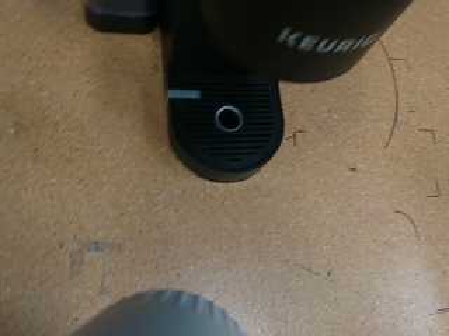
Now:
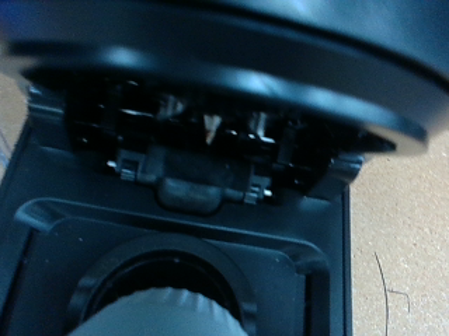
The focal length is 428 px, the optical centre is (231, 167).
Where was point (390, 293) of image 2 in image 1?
[391, 60]
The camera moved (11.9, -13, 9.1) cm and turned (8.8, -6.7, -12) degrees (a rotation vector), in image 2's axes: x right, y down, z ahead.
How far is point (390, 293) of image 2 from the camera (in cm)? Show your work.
In image 1: (391, 60)
Lens distortion: small
Without the rotation = (391, 60) rotated by (-8.8, 6.7, 12) degrees = (460, 165)
Parallax in y = 165 − 293 = -128 px
Pixels from centre = 165 − 167 = -2 px
Depth = (focal length × move down − pixels from centre × move ahead) ÷ parallax = (428 × (-13) − (-2) × 9.1) ÷ (-128) = (-5564 − (-18.2)) ÷ (-128) = -5545.8 ÷ (-128) = 43.3 cm
